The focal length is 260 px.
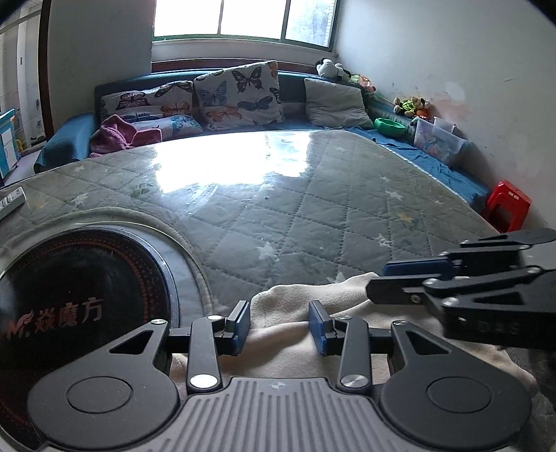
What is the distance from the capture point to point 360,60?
212.3 cm

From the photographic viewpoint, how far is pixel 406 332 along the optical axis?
91 mm

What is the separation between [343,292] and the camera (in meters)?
0.19

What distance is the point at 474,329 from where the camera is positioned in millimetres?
88

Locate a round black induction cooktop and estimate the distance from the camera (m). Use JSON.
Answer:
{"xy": [80, 296], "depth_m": 0.166}

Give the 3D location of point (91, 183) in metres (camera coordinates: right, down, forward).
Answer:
(-0.269, -0.089, 0.289)

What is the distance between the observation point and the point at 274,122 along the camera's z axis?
1.68 m

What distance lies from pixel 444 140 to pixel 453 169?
218 millimetres

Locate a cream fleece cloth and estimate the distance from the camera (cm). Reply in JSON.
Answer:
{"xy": [295, 299], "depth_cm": 18.0}

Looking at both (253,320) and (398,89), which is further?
(398,89)

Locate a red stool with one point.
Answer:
(507,205)

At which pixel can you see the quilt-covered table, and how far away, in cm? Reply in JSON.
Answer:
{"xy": [313, 215], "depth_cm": 28.2}

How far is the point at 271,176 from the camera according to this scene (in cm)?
34.1

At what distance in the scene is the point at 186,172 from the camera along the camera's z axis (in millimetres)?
327

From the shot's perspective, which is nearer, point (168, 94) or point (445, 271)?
point (445, 271)

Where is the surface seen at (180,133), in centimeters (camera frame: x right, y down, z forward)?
(-55.8, -62.9, 127.2)

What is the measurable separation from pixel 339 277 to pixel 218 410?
181 millimetres

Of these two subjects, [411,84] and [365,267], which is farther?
[411,84]

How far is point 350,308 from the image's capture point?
18.5cm

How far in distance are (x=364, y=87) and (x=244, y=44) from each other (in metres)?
1.23

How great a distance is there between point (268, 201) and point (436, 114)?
2190mm
